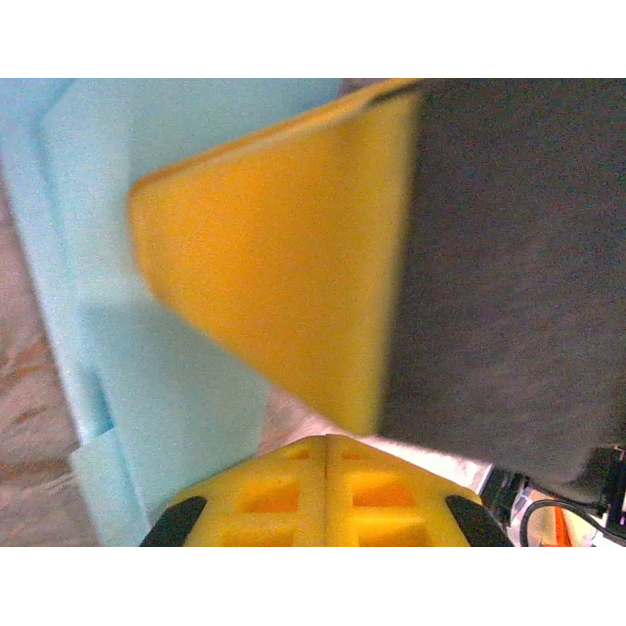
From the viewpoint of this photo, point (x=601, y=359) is 39 mm away.
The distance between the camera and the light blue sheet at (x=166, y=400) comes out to 70 mm.
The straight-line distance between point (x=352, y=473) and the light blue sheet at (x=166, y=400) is 37 mm.
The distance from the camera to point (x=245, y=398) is 84 mm.
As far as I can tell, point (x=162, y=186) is 45 mm from the camera.
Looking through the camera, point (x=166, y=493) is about 72 mm away.
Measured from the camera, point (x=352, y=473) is 71 mm away.
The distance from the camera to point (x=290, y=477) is 71 mm.
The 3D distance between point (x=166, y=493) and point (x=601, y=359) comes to 73 mm.
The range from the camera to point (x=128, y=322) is 62 mm.
